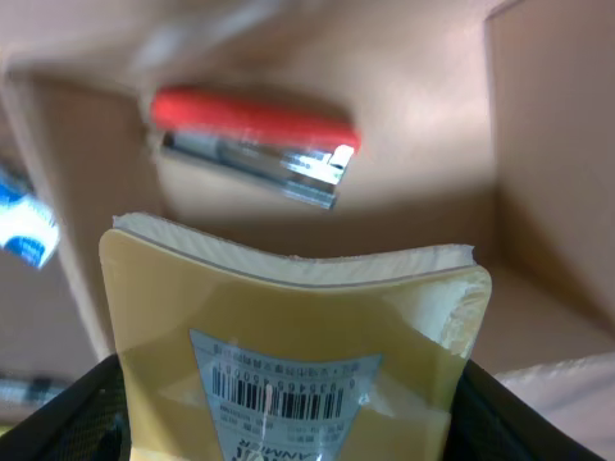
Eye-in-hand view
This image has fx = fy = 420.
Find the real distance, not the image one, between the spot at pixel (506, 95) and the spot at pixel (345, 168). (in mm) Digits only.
85
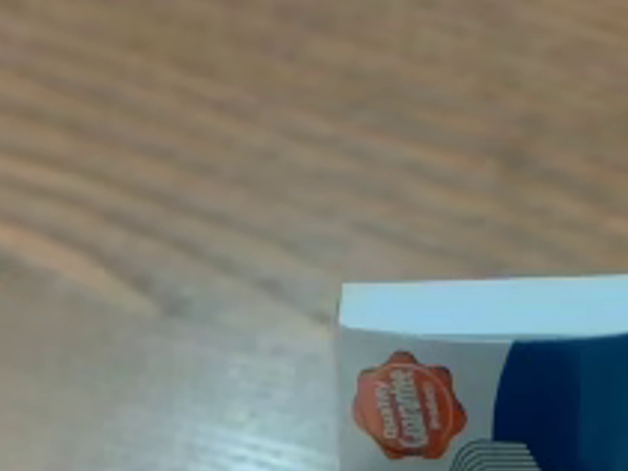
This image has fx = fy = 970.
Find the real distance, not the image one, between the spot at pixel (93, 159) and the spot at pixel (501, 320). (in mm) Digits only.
242
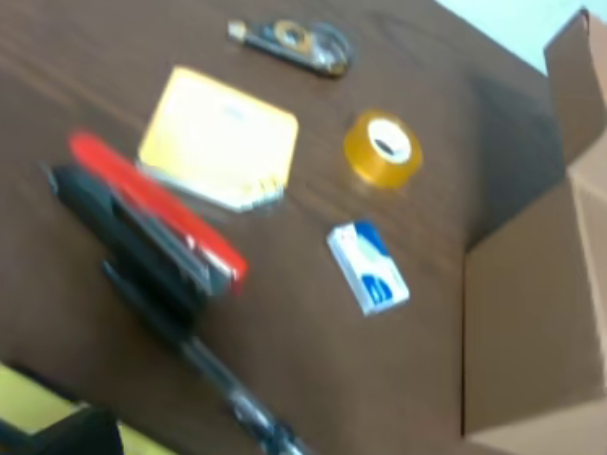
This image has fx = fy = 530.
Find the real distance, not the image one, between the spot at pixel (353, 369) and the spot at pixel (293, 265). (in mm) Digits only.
68
